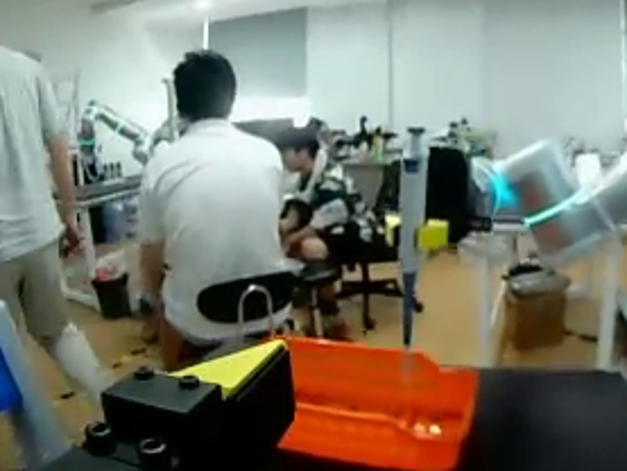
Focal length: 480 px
Prompt: depth check: pixel (499, 37) vs pixel (304, 5), which is farther
Reply in plain English.
Response: Between pixel (499, 37) and pixel (304, 5), the object deeper in the scene is pixel (304, 5).

Prompt: which is nearer, pixel (313, 71) or the orange bin @ (385, 406)
Reply in plain English.
Response: Between pixel (313, 71) and the orange bin @ (385, 406), the one closer to the camera is the orange bin @ (385, 406).

Prompt: Please estimate how far the orange bin @ (385, 406) lies from pixel (313, 71). Measure in feet. Reply in plain English.
Response: A straight line from the orange bin @ (385, 406) to pixel (313, 71) would be 17.7 ft long.

